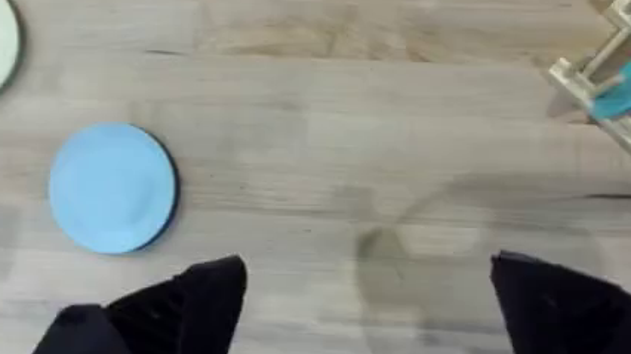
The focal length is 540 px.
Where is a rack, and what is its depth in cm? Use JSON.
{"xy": [624, 22], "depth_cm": 43.3}
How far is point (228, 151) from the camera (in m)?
0.471
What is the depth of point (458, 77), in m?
0.453
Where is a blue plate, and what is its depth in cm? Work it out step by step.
Position in the image: (111, 187)
Edges: (113, 123), (113, 254)
Apparent size = 254 - 123 = 131 px
Real size ≈ 11.4 cm
Distance from the camera = focal length × real size / apparent size = 540 × 11.4 / 131 = 47.0 cm
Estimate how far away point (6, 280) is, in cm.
49.0
